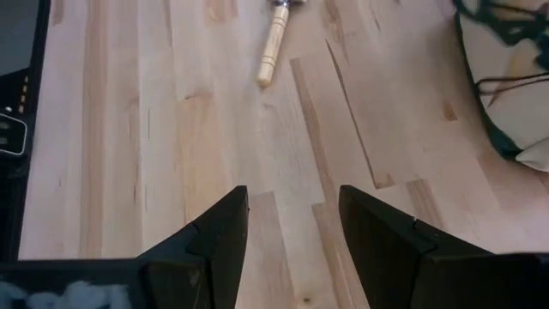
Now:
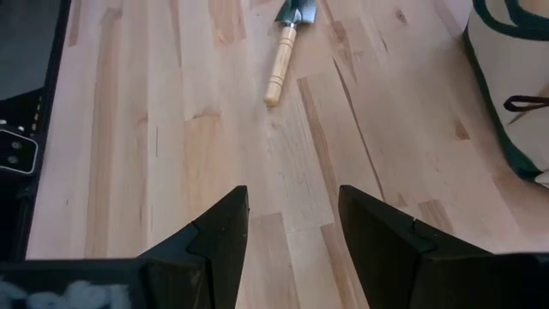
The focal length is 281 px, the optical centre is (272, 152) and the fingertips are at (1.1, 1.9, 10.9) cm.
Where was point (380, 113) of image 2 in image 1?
[371, 95]
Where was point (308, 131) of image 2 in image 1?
[300, 112]
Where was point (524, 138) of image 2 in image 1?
[506, 119]
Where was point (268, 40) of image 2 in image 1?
[261, 19]
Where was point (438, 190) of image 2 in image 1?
[425, 170]
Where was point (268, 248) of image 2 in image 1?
[260, 226]
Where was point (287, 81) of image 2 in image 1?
[279, 62]
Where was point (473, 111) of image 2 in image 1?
[460, 93]
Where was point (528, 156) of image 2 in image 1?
[510, 136]
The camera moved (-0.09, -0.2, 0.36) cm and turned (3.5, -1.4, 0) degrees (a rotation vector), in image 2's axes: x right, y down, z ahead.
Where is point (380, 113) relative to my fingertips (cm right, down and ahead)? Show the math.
In image 1: (371, 95)
Lens distortion: small
With the camera's turn undone = (371, 95) rotated by (-3.5, 1.4, 0) degrees = (378, 112)
Parallax in x = 378 − 380 = -2 px, too small to triangulate
Estimated depth ≈ 26.5 cm
Right of the camera = (x − centre x) × depth / focal length = (380 − 272) × 26.5 / 281 = 10.2 cm
Down from the camera = (y − centre y) × depth / focal length = (113 − 152) × 26.5 / 281 = -3.7 cm
Offset = (right, down, depth) − fingertips = (10.2, -3.7, 26.5) − (1.1, 1.9, 10.9) = (9.1, -5.6, 15.6) cm
Between the fingers? no
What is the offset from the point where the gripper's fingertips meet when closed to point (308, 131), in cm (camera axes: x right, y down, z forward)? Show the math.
In image 1: (300, 112)
Lens distortion: small
With the camera's turn undone = (300, 112) rotated by (-3.5, 1.4, 0) degrees = (307, 129)
Parallax in y = 129 − 131 = -2 px, too small to triangulate
Estimated depth ≈ 27.4 cm
Right of the camera = (x − centre x) × depth / focal length = (308 − 272) × 27.4 / 281 = 3.5 cm
Down from the camera = (y − centre y) × depth / focal length = (131 − 152) × 27.4 / 281 = -2.0 cm
Offset = (right, down, depth) − fingertips = (3.5, -2.0, 27.4) − (1.1, 1.9, 10.9) = (2.4, -3.9, 16.5) cm
Between the fingers? no
